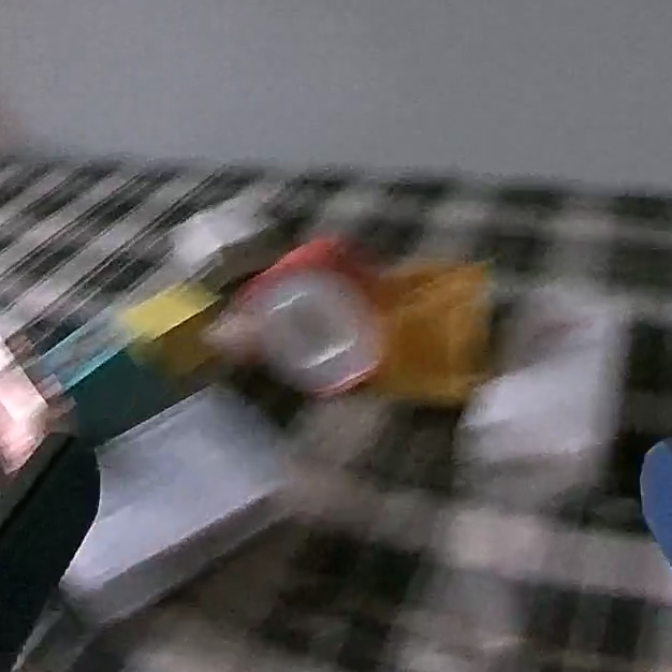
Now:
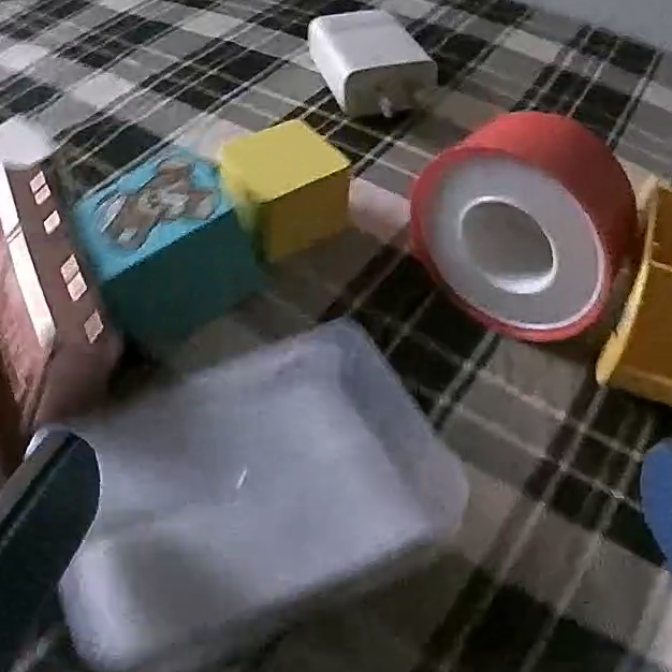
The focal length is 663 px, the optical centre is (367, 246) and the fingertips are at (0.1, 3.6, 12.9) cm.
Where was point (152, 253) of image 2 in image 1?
[94, 369]
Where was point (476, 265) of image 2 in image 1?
[297, 349]
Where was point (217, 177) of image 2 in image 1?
[128, 323]
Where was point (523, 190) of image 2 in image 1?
[305, 292]
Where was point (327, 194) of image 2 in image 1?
[205, 325]
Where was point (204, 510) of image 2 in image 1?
[134, 501]
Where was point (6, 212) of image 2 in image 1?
out of view
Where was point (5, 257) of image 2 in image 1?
out of view
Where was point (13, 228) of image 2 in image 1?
[2, 370]
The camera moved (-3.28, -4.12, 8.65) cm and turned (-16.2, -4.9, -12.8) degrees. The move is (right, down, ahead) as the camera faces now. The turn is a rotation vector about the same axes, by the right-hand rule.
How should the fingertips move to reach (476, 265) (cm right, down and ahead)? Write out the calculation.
Same point in image 1: (297, 349)
Lens distortion: small
With the camera's turn undone = (297, 349) rotated by (16.2, 4.9, 12.8) degrees = (354, 150)
Disparity in x = 354 - 476 = -122 px
Pixels from centre = 354 - 367 = -13 px
Depth = (focal length * move right - pixels from centre * move ahead) / disparity = (663 * (-3.28) - (-13) * 8.65) / (-122) = (-2174.64 - (-112.45)) / (-122) = -2062.19 / (-122) = 16.9 cm
Right of the camera = (x - centre x) * depth / focal length = (476 - 367) * 16.9 / 663 = 2.8 cm
Down from the camera = (y - centre y) * depth / focal length = (265 - 246) * 16.9 / 663 = 0.5 cm
From the fingertips = (right, down, depth) - fingertips = (2.8, 0.5, 16.9) - (0.1, 3.6, 12.9) = (2.7, -3.1, 4.0) cm
Between the fingers? no
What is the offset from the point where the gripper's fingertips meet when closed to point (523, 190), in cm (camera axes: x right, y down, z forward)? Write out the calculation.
Same point in image 1: (305, 292)
Lens distortion: small
With the camera's turn undone = (305, 292) rotated by (16.2, 4.9, 12.8) degrees = (373, 95)
Disparity in x = 373 - 523 = -150 px
Pixels from centre = 373 - 367 = 6 px
Depth = (focal length * move right - pixels from centre * move ahead) / disparity = (663 * (-3.28) - 6 * 8.65) / (-150) = (-2174.64 - 51.9) / (-150) = -2226.54 / (-150) = 14.8 cm
Right of the camera = (x - centre x) * depth / focal length = (523 - 367) * 14.8 / 663 = 3.5 cm
Down from the camera = (y - centre y) * depth / focal length = (190 - 246) * 14.8 / 663 = -1.3 cm
From the fingertips = (right, down, depth) - fingertips = (3.5, -1.3, 14.8) - (0.1, 3.6, 12.9) = (3.4, -4.9, 1.9) cm
Between the fingers? no
